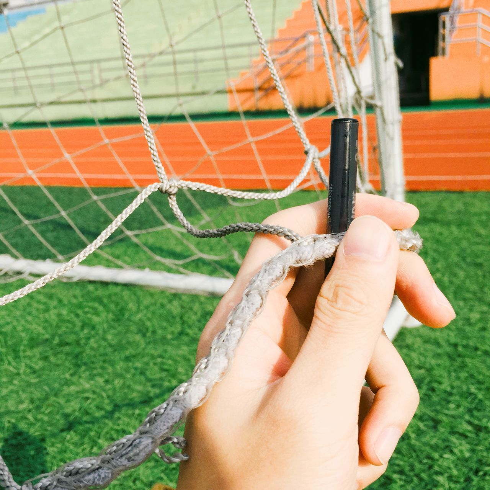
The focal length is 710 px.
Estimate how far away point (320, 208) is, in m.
0.296
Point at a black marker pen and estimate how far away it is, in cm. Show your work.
Location: (341, 177)
Edges: (326, 274), (348, 118)
Apparent size = sqrt((348 - 326)^2 + (274 - 118)^2) = 158 px
True size ≈ 5.6 cm
Distance = focal length * true size / apparent size = 710 * 5.6 / 158 = 25.2 cm
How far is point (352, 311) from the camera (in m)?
0.230
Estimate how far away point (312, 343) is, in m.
0.226
